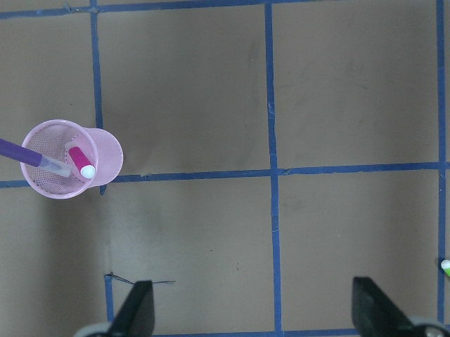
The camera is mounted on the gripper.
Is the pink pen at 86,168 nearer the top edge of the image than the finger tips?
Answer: Yes.
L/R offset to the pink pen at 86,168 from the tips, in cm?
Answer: 16.3 centimetres to the left.
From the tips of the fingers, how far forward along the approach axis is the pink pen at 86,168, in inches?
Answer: Estimated 7.8 inches.
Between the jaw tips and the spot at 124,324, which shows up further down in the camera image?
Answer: The spot at 124,324 is further down in the camera image.
